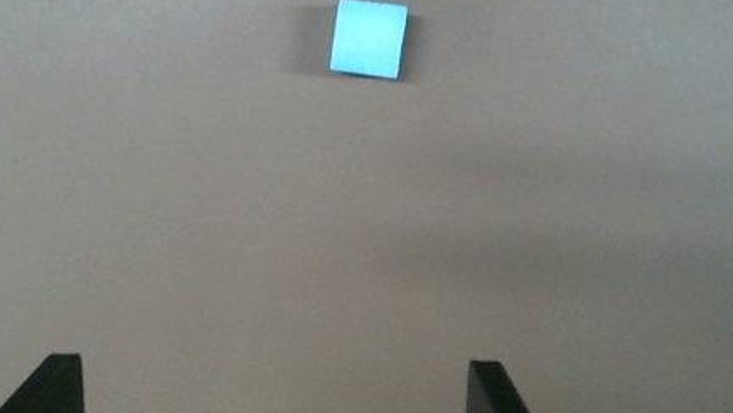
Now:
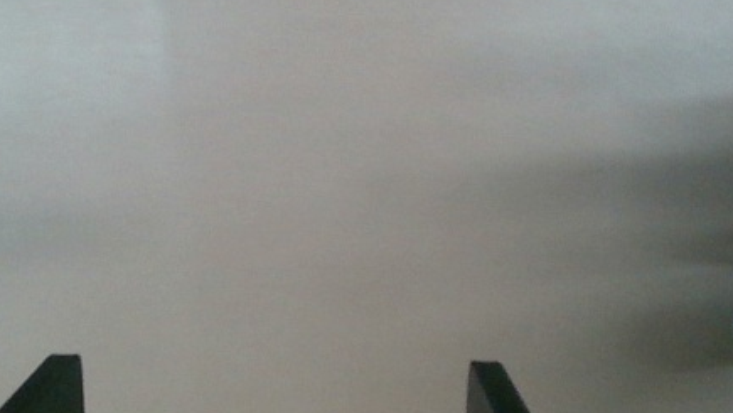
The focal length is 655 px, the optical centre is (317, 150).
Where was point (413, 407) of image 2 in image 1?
[573, 256]
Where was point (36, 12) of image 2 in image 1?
out of view
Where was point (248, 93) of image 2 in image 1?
out of view
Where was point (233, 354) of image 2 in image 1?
[435, 192]
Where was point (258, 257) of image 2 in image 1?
[471, 112]
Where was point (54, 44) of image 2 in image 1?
out of view
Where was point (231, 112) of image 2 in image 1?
out of view
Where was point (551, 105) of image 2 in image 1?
[725, 21]
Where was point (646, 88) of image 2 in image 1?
out of view
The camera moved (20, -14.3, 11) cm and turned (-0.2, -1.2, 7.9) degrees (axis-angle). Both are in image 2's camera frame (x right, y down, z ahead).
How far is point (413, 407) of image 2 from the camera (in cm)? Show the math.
In image 1: (573, 256)
Lens distortion: small
Corrected for the turn = (573, 256) rotated by (0.2, 1.2, -7.9) degrees = (601, 217)
Disparity in y = 217 - 407 = -190 px
Pixels from centre = 217 - 150 = 67 px
Depth = (focal length * move down - pixels from centre * move ahead) / disparity = (655 * (-14.3) - 67 * 11) / (-190) = (-9366.5 - 737) / (-190) = -10103.5 / (-190) = 53.2 cm
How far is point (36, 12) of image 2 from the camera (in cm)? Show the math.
In image 1: out of view, so can't triangulate
Depth by eye ≈ 49.1 cm
